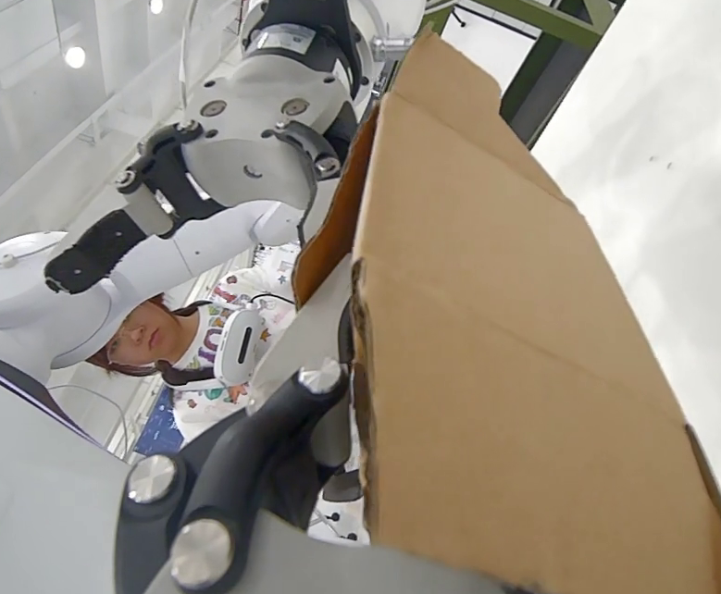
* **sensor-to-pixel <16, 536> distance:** 327mm
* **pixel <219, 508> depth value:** 66mm
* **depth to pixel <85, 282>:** 183mm
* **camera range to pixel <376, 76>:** 224mm
